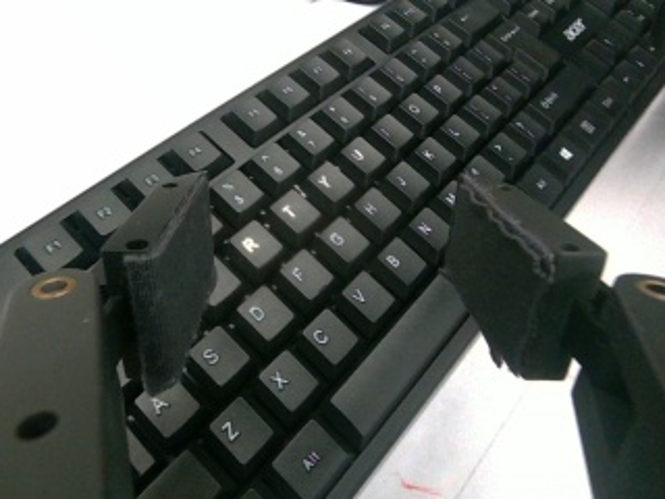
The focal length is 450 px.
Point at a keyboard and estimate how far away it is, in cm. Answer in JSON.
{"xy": [495, 88], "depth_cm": 20.3}
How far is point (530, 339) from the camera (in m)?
0.081
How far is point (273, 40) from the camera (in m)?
0.227
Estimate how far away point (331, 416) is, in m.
0.132
